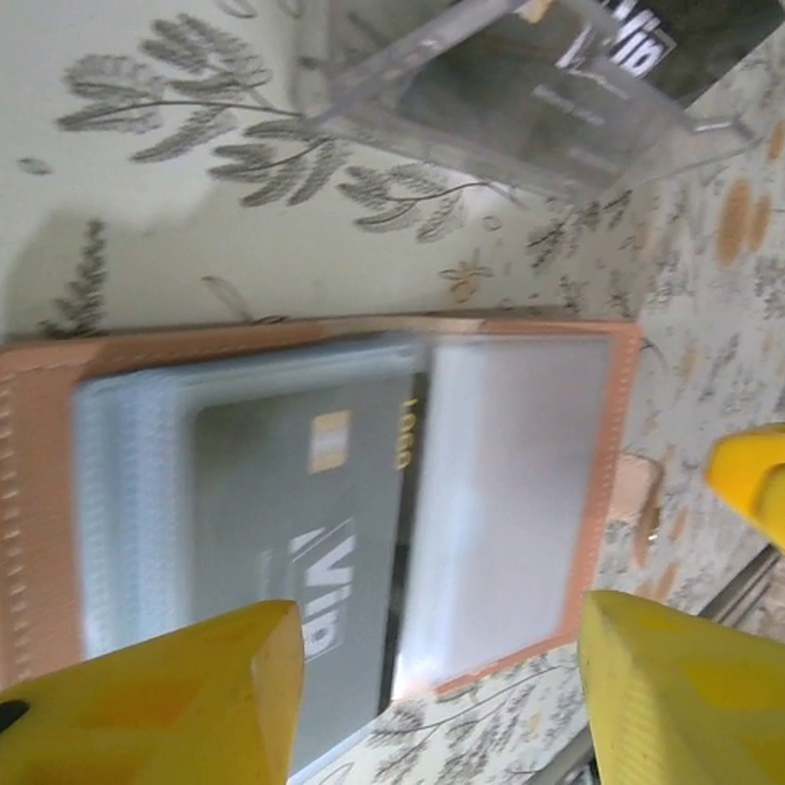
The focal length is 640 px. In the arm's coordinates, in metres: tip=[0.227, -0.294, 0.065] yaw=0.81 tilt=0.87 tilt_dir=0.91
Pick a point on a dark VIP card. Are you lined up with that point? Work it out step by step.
Dark VIP card: at (285, 565)
Spot straight below the gripper: (288, 538)
Offset right in the image ≈ -0.001 m
Offset up in the image ≈ -0.005 m
Image right, in the arm's axes = (cos(yaw), sin(yaw)) = (cos(0.81), sin(0.81)) = (0.689, 0.724)
Image up, in the arm's axes = (-sin(yaw), cos(yaw)) = (-0.724, 0.689)
Move = offset right × image right + offset up × image up = -0.001 × (0.689, 0.724) + (-0.005) × (-0.724, 0.689) = (0.003, -0.004) m
Goal = tip + move = (0.227, -0.294) + (0.003, -0.004) = (0.230, -0.298) m
Distance to move = √(0.003² + (-0.004)²) = 0.005 m
Lined up (within 0.02 m)? 0.005 < 0.02, so yes
